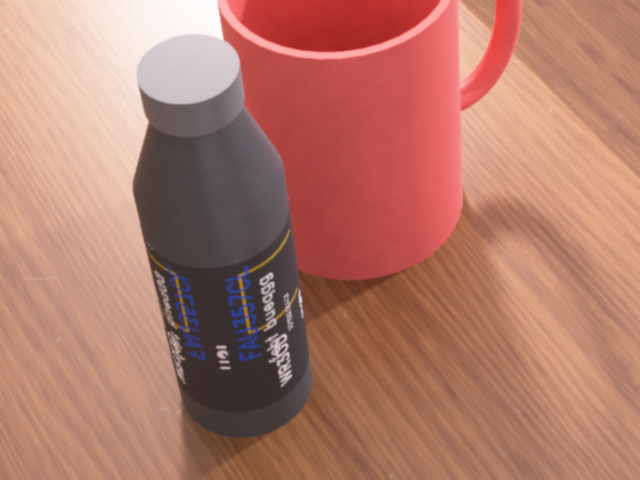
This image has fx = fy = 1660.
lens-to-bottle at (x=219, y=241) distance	498 millimetres
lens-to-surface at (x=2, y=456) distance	576 millimetres
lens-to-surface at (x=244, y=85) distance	567 millimetres
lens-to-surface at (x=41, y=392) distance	593 millimetres
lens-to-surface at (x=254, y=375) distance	548 millimetres
